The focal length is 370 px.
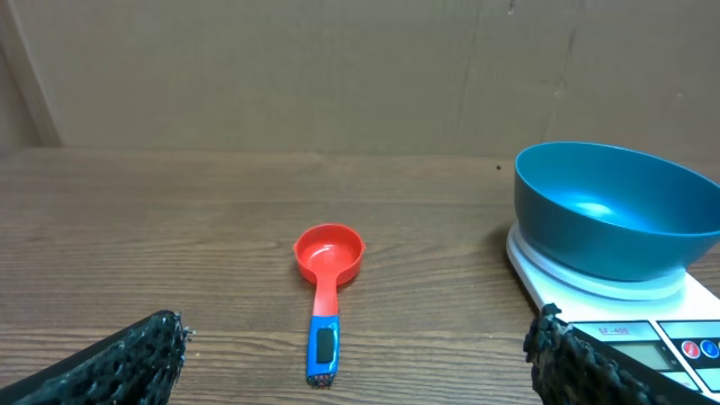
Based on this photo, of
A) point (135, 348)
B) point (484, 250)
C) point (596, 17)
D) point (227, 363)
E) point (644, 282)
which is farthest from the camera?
point (596, 17)

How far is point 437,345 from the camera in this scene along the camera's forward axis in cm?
28.7

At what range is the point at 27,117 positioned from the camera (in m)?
0.574

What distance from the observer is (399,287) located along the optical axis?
0.341 m

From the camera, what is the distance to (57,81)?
0.546 meters

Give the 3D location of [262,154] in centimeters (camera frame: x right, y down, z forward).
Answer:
(-16.1, -7.9, 59.3)

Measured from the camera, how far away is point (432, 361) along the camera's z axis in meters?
0.275

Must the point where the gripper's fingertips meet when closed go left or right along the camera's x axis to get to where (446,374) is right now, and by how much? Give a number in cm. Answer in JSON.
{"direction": "right", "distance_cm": 6.3}

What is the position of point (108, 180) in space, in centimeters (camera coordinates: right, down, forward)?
(-35.2, -3.2, 50.4)

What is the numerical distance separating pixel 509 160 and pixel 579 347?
0.567 meters

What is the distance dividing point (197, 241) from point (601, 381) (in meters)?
0.391

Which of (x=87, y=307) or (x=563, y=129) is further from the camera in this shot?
(x=563, y=129)

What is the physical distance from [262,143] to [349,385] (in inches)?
17.34

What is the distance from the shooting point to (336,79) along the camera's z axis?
552 millimetres

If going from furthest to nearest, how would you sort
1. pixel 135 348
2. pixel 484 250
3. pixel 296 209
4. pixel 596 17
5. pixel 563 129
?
pixel 563 129 > pixel 596 17 > pixel 296 209 > pixel 484 250 > pixel 135 348

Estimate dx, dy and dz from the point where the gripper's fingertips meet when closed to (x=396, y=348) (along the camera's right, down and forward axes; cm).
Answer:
(2.8, 7.9, 18.8)

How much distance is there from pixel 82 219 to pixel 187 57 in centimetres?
26.7

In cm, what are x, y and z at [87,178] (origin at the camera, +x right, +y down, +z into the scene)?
(-38.6, -3.5, 50.8)

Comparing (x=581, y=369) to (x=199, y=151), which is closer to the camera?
(x=581, y=369)

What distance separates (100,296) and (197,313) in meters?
0.093

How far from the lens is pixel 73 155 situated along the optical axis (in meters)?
0.569

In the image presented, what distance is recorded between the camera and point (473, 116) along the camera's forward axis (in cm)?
58.4

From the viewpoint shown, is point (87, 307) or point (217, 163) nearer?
point (87, 307)

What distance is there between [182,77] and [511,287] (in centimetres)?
53.1

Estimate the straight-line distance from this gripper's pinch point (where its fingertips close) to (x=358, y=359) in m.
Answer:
0.198

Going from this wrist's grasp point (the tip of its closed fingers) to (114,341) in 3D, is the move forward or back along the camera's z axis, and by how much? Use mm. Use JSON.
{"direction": "back", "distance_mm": 21}

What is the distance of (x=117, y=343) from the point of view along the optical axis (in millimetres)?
73
